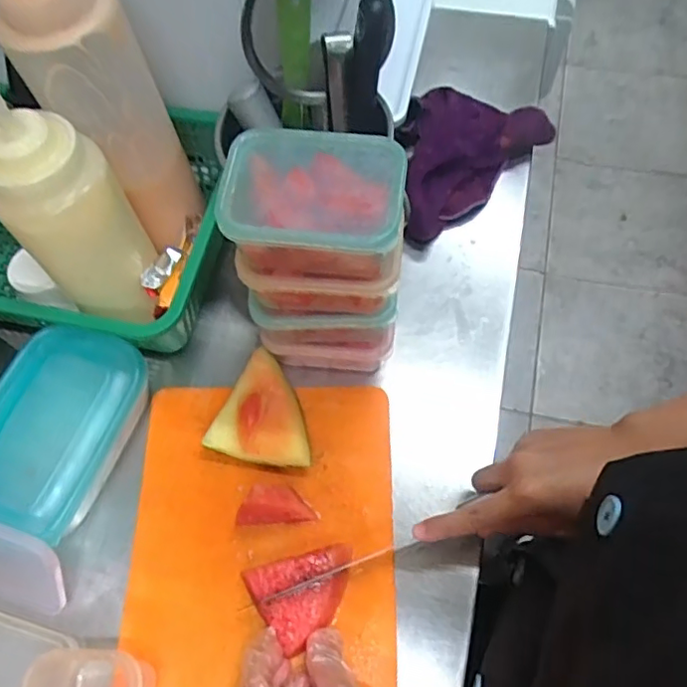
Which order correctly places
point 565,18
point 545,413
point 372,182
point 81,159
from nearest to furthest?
point 372,182
point 81,159
point 565,18
point 545,413

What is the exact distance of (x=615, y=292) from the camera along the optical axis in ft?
4.801

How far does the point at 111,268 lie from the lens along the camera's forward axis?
0.445 meters

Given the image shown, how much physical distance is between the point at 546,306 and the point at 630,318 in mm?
201

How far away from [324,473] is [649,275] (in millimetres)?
1322

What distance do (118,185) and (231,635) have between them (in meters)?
0.336

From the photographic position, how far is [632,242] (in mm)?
1562

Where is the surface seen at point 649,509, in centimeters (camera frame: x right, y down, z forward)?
(13.5, 7.3, 25.4)

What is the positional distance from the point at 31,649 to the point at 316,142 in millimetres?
407

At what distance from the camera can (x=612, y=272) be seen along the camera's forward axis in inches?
58.89

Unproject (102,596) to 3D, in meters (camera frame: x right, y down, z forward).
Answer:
(-0.190, 0.199, 0.451)

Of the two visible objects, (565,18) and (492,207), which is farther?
(565,18)

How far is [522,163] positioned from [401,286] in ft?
0.619

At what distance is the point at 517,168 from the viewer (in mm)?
598

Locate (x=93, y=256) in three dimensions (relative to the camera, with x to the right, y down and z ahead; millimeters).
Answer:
(-181, -63, 429)

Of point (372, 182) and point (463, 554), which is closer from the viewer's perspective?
point (372, 182)

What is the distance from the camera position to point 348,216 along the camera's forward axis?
0.342 meters

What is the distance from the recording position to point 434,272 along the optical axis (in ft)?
1.791

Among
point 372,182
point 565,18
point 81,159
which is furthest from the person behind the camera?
point 565,18

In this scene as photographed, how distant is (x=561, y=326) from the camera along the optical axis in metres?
1.443

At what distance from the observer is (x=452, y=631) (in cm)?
41.3

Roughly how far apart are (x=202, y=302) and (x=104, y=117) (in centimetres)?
16.2

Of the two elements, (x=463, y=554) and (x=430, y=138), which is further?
(x=430, y=138)
